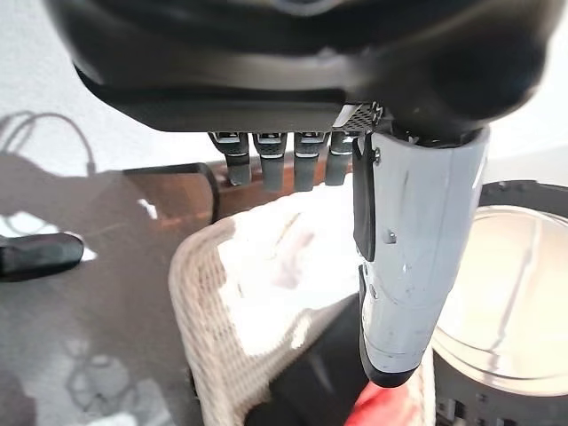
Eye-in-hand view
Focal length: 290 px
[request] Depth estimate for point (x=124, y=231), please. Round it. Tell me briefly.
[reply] Estimated at 0.50 m.
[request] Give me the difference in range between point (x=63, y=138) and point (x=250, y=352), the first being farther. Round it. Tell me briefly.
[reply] 0.19 m.
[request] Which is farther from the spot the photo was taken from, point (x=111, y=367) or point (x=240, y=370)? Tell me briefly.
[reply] Point (x=111, y=367), I'd say.
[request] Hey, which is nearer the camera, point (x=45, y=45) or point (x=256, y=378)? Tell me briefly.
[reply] That's point (x=256, y=378).
